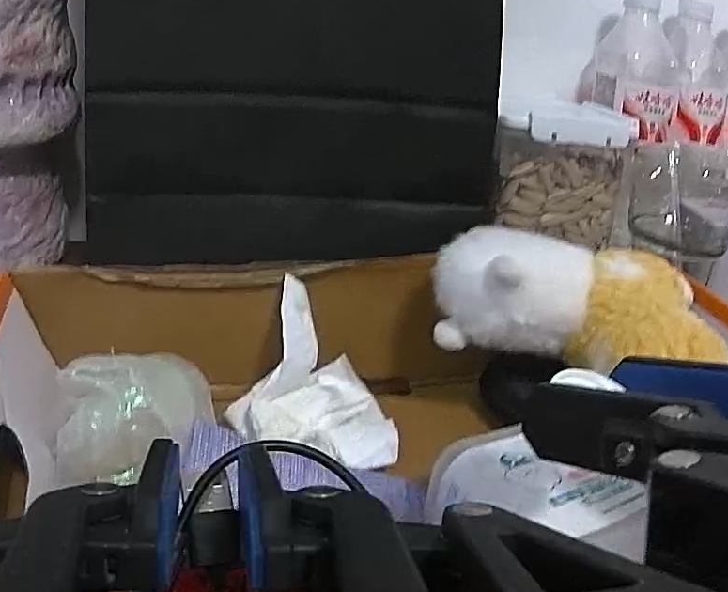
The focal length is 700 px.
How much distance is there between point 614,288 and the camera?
0.283m

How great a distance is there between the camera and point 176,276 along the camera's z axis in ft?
0.982

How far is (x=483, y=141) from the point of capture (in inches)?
17.24

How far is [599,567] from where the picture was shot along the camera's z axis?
8.1cm

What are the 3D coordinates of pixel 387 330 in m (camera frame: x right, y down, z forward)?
(0.011, 0.016, 0.339)

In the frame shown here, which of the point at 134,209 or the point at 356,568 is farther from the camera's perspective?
the point at 134,209

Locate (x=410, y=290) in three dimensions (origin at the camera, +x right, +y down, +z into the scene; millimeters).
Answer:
(22, -2, 332)

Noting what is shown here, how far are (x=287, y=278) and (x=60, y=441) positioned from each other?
0.124 meters

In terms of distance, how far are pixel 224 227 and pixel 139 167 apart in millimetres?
65

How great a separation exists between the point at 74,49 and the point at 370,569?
0.434 m

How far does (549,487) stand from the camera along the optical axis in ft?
0.730

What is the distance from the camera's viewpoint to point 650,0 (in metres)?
0.493

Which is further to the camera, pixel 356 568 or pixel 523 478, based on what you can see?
pixel 523 478

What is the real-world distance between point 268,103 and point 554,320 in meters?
0.223

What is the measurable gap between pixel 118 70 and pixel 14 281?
17.0 cm

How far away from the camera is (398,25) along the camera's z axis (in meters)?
0.404

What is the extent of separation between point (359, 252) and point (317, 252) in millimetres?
27

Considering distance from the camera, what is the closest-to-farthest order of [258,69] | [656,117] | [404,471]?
[404,471], [258,69], [656,117]

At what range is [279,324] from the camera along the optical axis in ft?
1.044

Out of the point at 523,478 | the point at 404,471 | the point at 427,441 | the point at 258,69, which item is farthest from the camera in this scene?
the point at 258,69

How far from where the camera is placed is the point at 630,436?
0.143 m

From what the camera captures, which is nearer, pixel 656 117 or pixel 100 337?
pixel 100 337

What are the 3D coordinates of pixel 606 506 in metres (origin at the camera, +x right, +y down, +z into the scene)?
(0.082, 0.067, 0.214)
